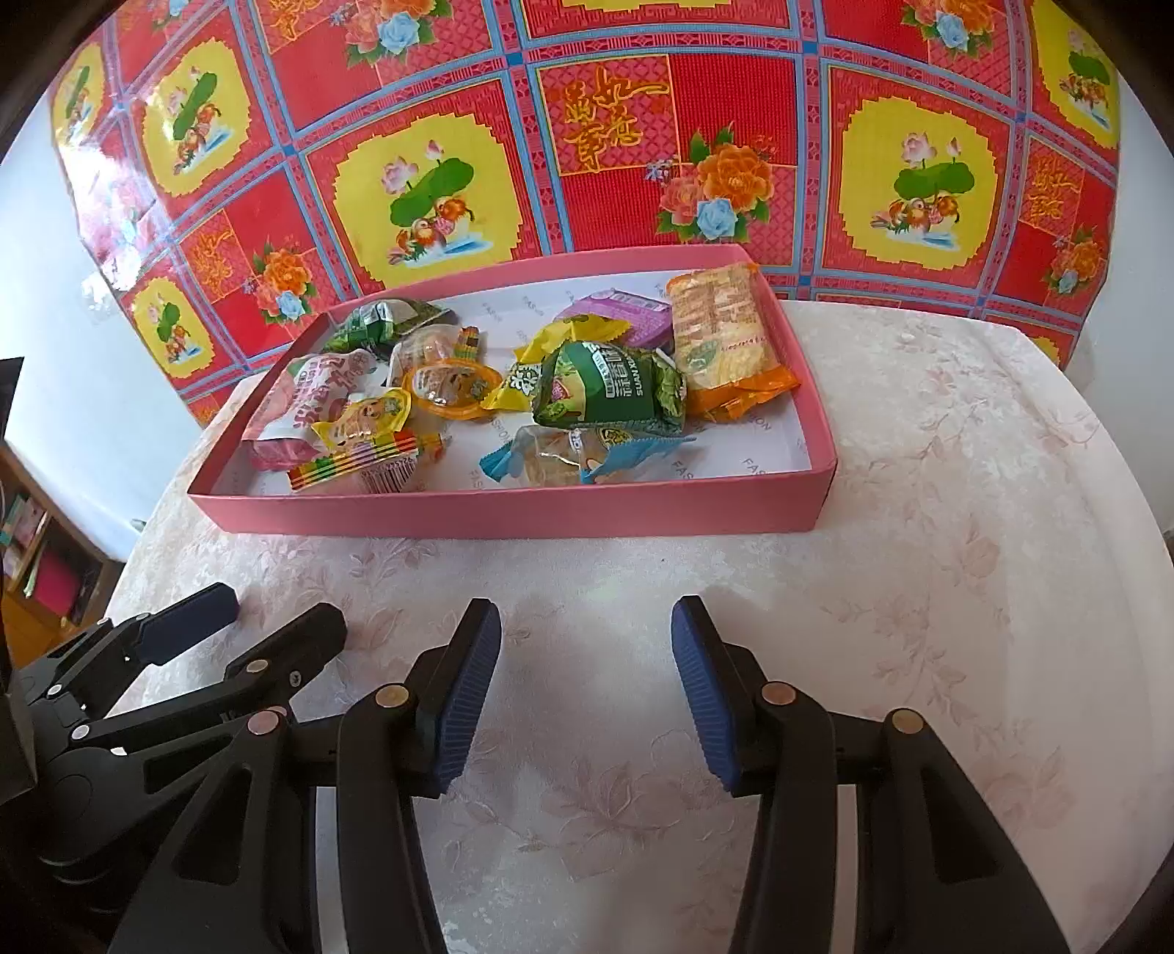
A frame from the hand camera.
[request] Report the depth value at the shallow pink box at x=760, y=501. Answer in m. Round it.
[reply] Approximately 0.13 m.
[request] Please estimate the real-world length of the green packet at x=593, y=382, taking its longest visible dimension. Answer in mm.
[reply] Approximately 50 mm.
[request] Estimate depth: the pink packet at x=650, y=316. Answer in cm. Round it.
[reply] Approximately 20 cm.
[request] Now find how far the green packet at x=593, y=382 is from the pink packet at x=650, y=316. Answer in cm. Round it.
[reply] Approximately 8 cm.
